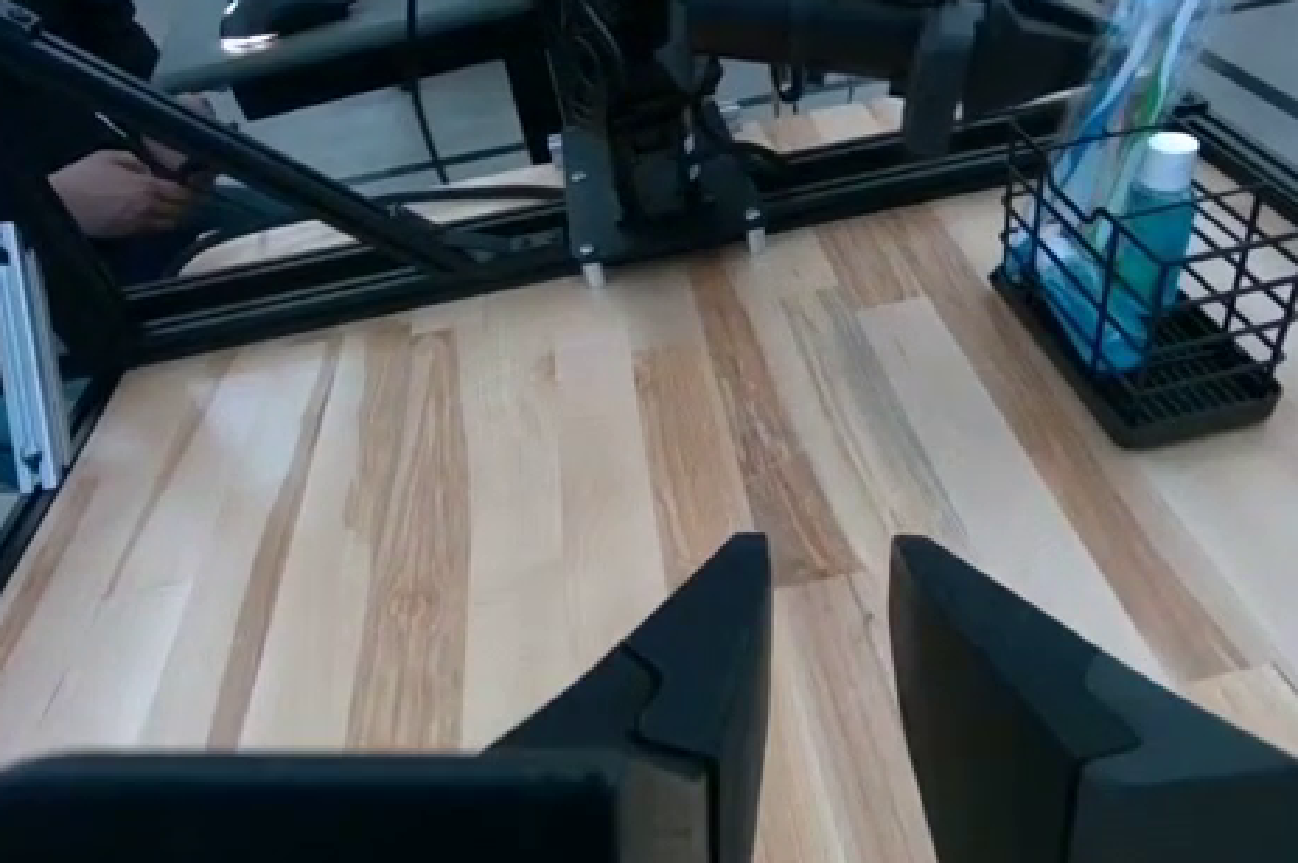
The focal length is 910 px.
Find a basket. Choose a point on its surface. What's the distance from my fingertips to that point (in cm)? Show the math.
Where the fingertips would meet: pixel (832, 567), depth ≈ 10.9 cm
Basket: pixel (1164, 332), depth ≈ 45.6 cm
Ahead = object depth - fingertip depth = 45.6 - 10.9 = 34.7 cm
Right of the fingertips ≈ 20.2 cm
Down from the fingertips ≈ -6.0 cm
Distance = √(ahead² + right² + down²) = √(34.7² + 20.2² + (-6.0)²) = 40.6 cm
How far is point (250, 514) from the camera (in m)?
0.46
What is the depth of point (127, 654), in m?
0.40
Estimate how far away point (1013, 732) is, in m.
0.07
